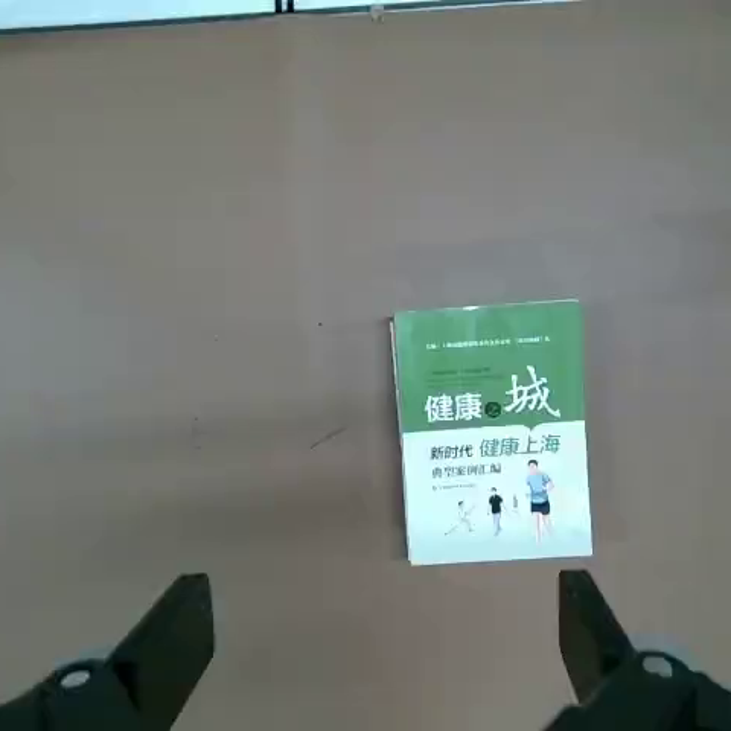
left/right distance from the fingertips to the book at 489,376
[cm] Answer in JSON. Use signs: + is right.
Answer: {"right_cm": 7.0}
How far ahead along the tool axis is the book at 489,376 from the TCP? [cm] Answer in JSON.
Answer: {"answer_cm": 39.7}
